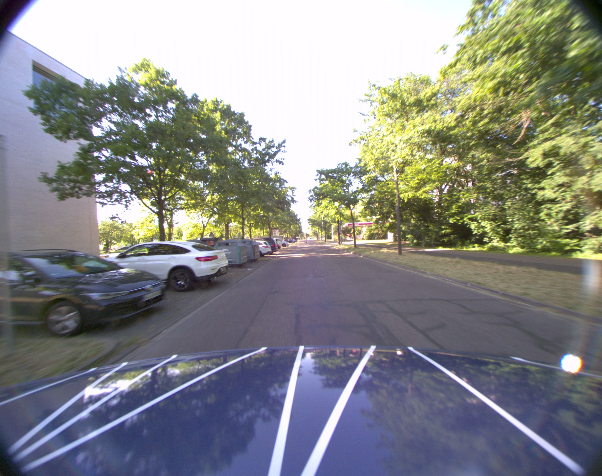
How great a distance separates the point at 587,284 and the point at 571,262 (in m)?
4.49

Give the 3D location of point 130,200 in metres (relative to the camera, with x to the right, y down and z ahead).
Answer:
(-13.13, -3.01, 16.15)

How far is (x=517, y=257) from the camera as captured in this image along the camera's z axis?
10.2m

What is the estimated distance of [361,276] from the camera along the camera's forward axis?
26.6 feet

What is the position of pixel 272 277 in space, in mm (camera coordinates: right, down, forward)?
(-1291, 1631, 9281)

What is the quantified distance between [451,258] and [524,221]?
27.3ft

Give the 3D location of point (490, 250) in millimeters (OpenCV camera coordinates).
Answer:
(11640, 642, 13036)

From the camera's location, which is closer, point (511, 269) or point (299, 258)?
point (511, 269)

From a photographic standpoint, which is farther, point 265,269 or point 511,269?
point 265,269

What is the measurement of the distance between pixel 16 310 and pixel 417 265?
1180cm

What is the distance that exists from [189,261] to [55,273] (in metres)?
3.04

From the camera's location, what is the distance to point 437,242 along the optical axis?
62.3 ft

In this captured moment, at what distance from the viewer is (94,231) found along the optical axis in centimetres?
1839

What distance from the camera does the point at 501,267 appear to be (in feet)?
26.1

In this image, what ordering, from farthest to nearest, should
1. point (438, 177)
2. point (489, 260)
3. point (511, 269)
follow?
point (438, 177) > point (489, 260) > point (511, 269)

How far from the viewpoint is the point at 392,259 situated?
12.4 metres

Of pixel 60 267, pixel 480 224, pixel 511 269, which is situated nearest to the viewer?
pixel 60 267

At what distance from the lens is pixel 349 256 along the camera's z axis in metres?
16.1

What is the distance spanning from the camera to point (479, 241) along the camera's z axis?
709 inches

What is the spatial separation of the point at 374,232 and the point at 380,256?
133 ft

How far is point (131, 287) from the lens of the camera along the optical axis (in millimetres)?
4409

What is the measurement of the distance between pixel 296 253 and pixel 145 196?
13836mm
